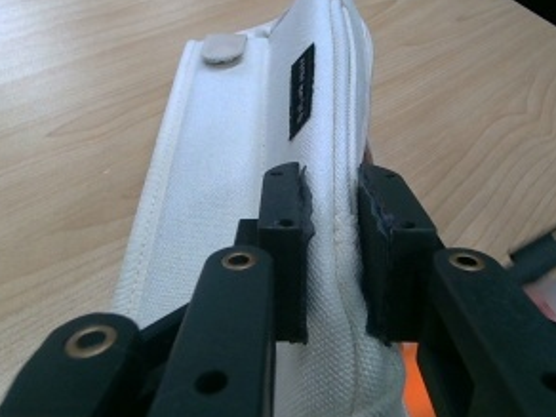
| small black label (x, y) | 301,90 |
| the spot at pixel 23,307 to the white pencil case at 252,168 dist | 110 millimetres |
